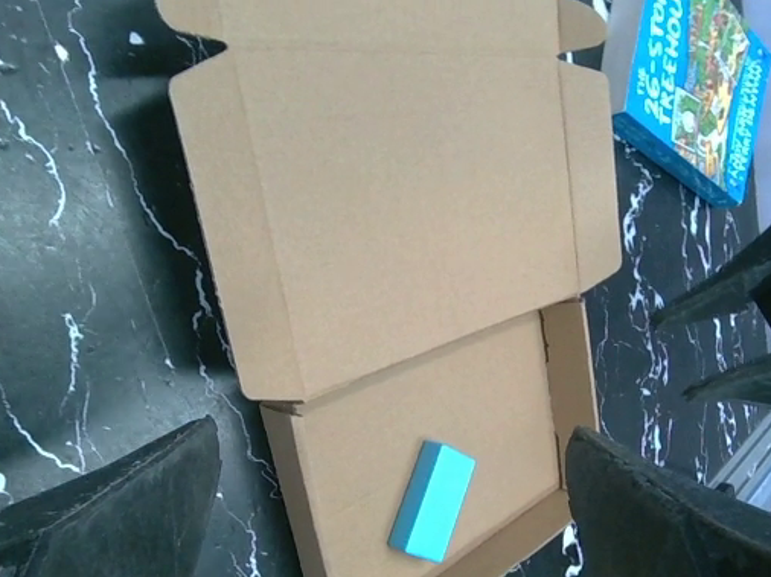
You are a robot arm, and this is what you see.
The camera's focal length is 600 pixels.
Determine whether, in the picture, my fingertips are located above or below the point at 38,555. In the picture, the fingertips are above the point at 38,555.
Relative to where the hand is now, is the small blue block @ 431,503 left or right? Right!
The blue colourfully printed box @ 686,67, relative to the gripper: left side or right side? My answer: right.
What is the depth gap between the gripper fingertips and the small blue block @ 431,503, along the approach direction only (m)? I'd say 0.06 m.
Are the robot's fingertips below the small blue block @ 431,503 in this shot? No.
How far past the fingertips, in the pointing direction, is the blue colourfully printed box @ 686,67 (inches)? Approximately 14 in.
